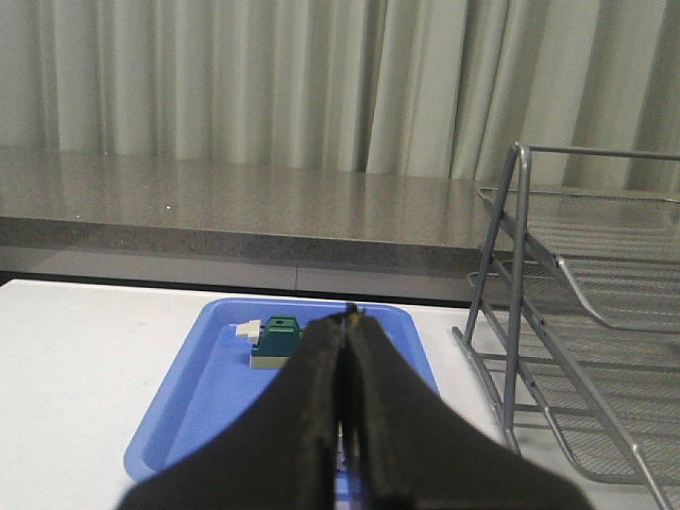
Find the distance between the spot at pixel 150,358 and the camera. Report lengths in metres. 0.583 m
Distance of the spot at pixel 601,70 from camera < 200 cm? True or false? true
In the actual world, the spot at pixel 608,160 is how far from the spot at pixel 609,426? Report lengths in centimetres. 115.0 cm
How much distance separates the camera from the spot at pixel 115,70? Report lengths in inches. 49.0 in
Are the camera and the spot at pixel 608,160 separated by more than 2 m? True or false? false
